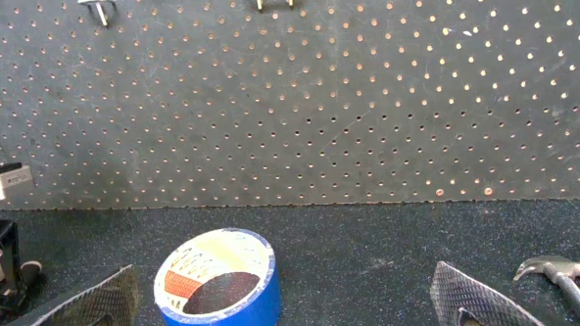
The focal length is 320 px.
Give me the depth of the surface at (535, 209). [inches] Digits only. 13.2
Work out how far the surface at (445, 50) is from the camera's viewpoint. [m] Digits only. 0.290
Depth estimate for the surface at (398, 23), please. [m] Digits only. 0.284
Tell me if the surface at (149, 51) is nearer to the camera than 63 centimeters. yes
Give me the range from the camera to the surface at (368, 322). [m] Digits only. 0.241
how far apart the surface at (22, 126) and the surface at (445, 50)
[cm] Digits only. 46.0
